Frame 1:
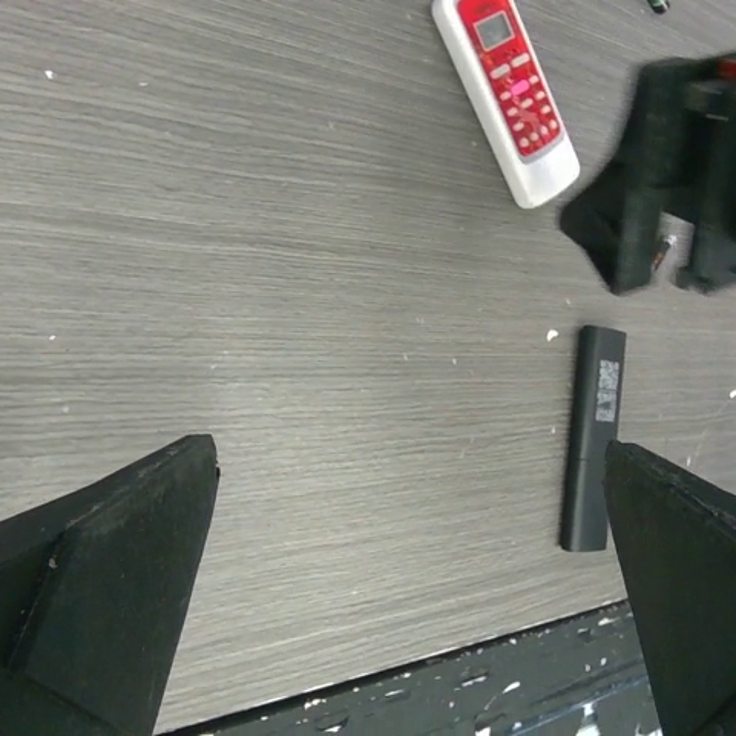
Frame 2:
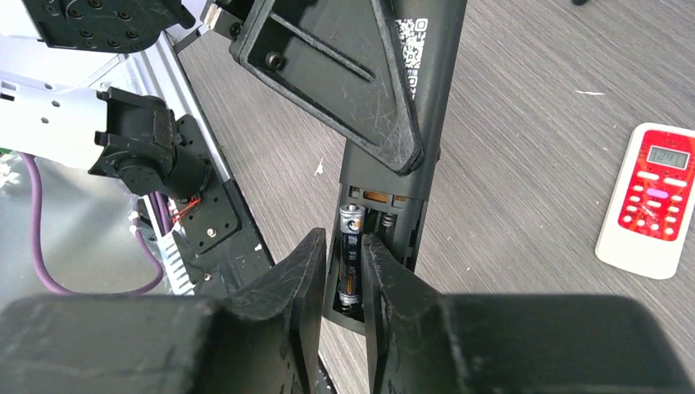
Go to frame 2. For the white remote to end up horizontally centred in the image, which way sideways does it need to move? Left.
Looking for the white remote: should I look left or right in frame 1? Right.
